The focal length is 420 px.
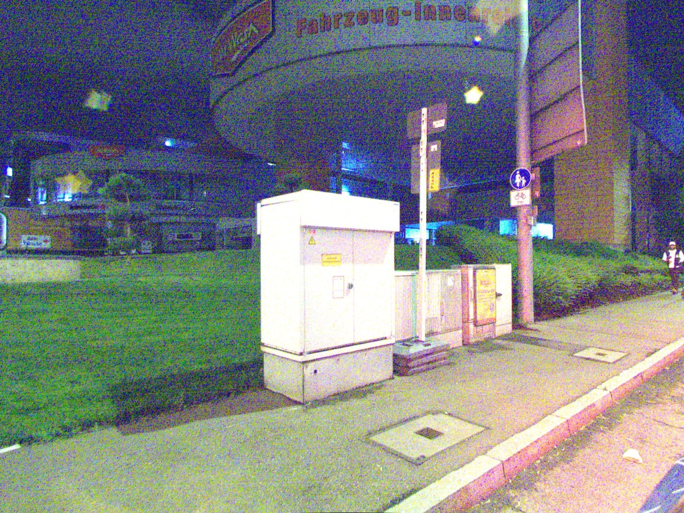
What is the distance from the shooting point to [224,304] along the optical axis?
23.1ft

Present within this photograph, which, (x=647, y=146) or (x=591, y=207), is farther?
(x=647, y=146)

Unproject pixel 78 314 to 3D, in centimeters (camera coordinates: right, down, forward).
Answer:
(-335, 71, 548)

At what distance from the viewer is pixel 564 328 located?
7.61 meters

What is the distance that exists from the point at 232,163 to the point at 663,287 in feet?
150

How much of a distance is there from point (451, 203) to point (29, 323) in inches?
1833

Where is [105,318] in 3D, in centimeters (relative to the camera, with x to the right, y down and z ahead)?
(-304, 77, 553)

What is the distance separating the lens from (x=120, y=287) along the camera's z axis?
22.4ft

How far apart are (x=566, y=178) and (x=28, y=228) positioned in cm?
6019

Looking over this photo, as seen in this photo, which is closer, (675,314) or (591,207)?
(675,314)

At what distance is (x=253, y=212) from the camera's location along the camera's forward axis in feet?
176

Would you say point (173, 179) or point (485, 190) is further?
point (173, 179)

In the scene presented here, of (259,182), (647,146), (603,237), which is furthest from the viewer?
(259,182)

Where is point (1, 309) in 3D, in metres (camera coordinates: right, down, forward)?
(-4.14, 0.62, 5.25)

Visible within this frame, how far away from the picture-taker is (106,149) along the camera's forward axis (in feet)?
156

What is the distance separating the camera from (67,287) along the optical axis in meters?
6.34

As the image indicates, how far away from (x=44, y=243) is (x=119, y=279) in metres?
58.7

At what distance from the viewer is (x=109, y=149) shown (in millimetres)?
47637

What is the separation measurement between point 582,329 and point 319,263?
5764 mm

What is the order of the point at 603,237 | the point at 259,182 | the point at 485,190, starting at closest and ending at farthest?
1. the point at 603,237
2. the point at 485,190
3. the point at 259,182

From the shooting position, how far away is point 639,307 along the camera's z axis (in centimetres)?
1061

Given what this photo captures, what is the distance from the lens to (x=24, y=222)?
5367cm

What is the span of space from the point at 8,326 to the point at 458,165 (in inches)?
1856
